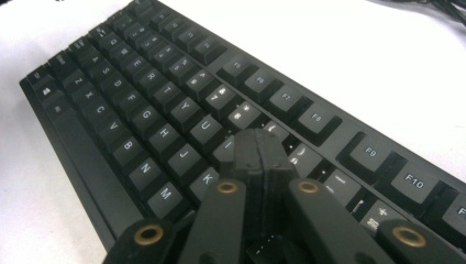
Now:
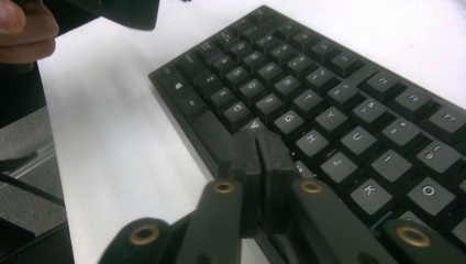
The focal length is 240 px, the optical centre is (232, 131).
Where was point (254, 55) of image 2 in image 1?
[124, 50]
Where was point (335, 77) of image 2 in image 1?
[198, 66]
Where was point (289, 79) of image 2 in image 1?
[153, 73]
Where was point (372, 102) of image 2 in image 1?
[223, 89]
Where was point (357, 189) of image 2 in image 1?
[197, 179]
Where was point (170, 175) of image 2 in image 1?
[41, 188]
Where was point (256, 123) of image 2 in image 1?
[115, 124]
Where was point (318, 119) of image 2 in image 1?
[173, 111]
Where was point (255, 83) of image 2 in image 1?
[121, 80]
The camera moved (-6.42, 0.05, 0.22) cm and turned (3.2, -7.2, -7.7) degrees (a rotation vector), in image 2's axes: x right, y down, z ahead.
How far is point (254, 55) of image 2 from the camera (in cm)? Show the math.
Same point in image 1: (124, 50)
Lens distortion: small
With the camera's turn undone = (124, 50) rotated by (-3.2, 7.2, 7.7) degrees = (170, 57)
Parallax in x = 170 - 254 = -84 px
Pixels from centre = 170 - 232 = -62 px
Depth = (focal length * move right - pixels from centre * move ahead) / parallax = (240 * (-6.42) - (-62) * 0.22) / (-84) = (-1540.8 - (-13.64)) / (-84) = -1527.16 / (-84) = 18.2 cm
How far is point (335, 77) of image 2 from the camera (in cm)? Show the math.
Same point in image 1: (198, 66)
Lens distortion: small
With the camera's turn undone = (198, 66) rotated by (-3.2, 7.2, 7.7) degrees = (236, 79)
Parallax in x = 236 - 335 = -99 px
Pixels from centre = 236 - 232 = 4 px
Depth = (focal length * move right - pixels from centre * move ahead) / parallax = (240 * (-6.42) - 4 * 0.22) / (-99) = (-1540.8 - 0.88) / (-99) = -1541.68 / (-99) = 15.6 cm
